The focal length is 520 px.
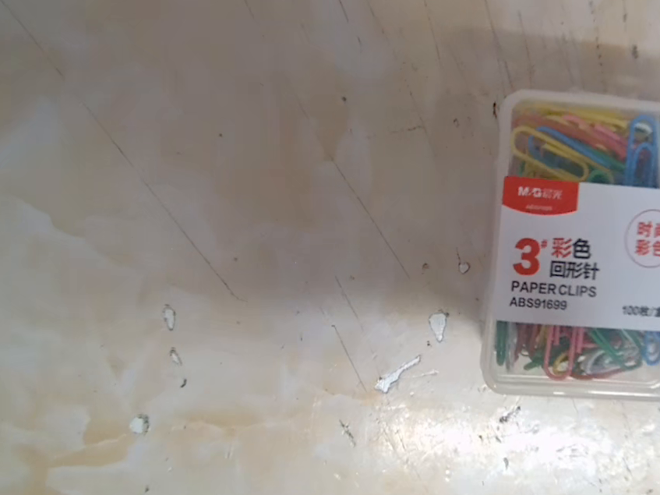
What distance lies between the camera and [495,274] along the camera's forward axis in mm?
119

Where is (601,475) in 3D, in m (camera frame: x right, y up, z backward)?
(0.081, -0.065, -0.143)

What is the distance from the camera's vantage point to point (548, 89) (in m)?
0.13

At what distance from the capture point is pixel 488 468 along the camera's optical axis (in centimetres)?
15.0

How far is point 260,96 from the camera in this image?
14.9 centimetres

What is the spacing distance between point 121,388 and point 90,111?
71 mm

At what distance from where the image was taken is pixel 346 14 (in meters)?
0.14

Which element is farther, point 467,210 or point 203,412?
point 203,412

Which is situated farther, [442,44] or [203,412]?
[203,412]

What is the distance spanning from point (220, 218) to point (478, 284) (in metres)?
0.07

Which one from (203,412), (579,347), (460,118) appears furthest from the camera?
(203,412)

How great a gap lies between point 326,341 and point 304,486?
43mm

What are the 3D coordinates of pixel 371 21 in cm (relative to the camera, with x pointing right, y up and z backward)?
(1.2, 5.5, -13.9)

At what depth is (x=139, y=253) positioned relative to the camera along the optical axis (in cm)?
16.4

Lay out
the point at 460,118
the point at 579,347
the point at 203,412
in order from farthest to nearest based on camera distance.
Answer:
the point at 203,412, the point at 460,118, the point at 579,347

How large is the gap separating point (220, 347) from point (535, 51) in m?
0.12

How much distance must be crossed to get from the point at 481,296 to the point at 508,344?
2.3 cm

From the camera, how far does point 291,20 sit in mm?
144

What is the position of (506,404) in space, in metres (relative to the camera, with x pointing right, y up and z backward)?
(0.052, -0.044, -0.147)

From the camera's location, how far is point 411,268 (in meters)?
0.15

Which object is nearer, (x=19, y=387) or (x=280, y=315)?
(x=280, y=315)

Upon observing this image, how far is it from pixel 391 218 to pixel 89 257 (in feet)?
0.27

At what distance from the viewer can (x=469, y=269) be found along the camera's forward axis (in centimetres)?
14.3
